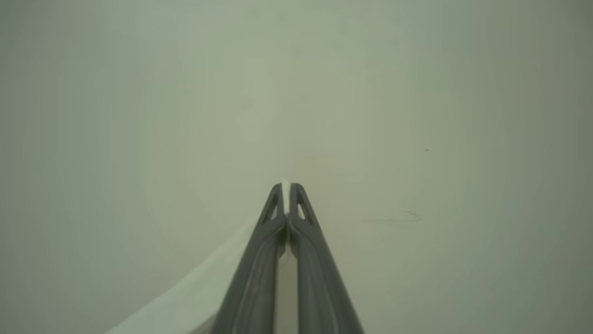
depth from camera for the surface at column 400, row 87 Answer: I'd say 0.373 m.
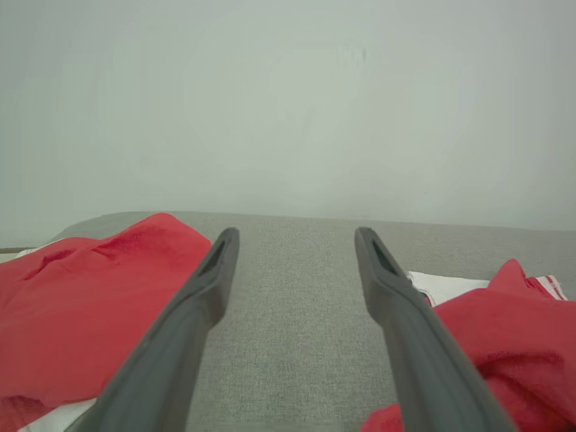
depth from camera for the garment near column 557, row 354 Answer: I'd say 0.153 m.
